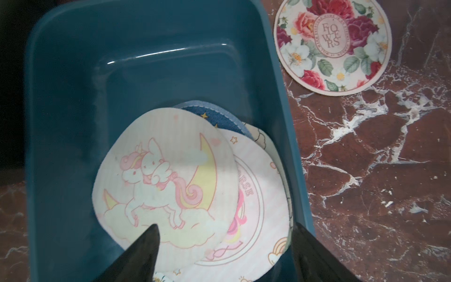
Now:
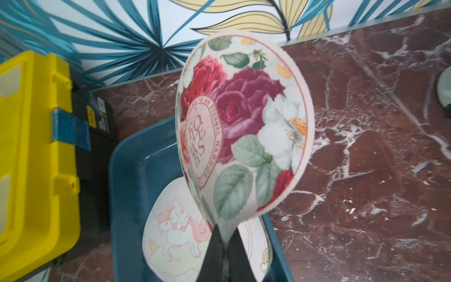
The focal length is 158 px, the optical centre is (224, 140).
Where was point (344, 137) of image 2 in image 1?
[408, 109]
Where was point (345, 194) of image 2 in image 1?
[387, 182]
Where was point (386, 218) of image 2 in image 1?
[424, 220]
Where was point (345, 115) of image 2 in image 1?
[418, 79]
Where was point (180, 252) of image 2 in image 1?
[151, 217]
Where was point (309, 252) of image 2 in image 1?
[325, 241]
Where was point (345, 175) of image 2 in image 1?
[393, 160]
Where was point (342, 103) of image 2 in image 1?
[420, 61]
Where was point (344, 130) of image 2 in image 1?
[411, 100]
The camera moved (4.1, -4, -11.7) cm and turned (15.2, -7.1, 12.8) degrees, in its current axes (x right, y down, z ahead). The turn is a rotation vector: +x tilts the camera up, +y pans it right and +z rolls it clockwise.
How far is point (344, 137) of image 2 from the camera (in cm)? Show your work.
Same point in image 1: (408, 109)
Lens distortion: small
With the camera's turn undone = (408, 109) rotated by (-15.2, 7.1, -12.8) degrees = (440, 103)
Parallax in x = 440 − 344 = 96 px
Pixels from centre = 440 − 224 = 216 px
Depth = (focal length × move right − pixels from centre × move ahead) / parallax = (158 × 4.1 − 216 × (-11.7)) / 96 = (647.8 − (-2527.2)) / 96 = 3175 / 96 = 33.1 cm
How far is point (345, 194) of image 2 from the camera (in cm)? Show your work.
Same point in image 1: (387, 182)
Lens distortion: small
With the camera's turn undone = (387, 182) rotated by (-15.2, 7.1, -12.8) degrees = (464, 191)
Parallax in x = 464 − 345 = 119 px
Pixels from centre = 464 − 224 = 240 px
Depth = (focal length × move right − pixels from centre × move ahead) / parallax = (158 × 4.1 − 240 × (-11.7)) / 119 = (647.8 − (-2808)) / 119 = 3455.8 / 119 = 29.0 cm
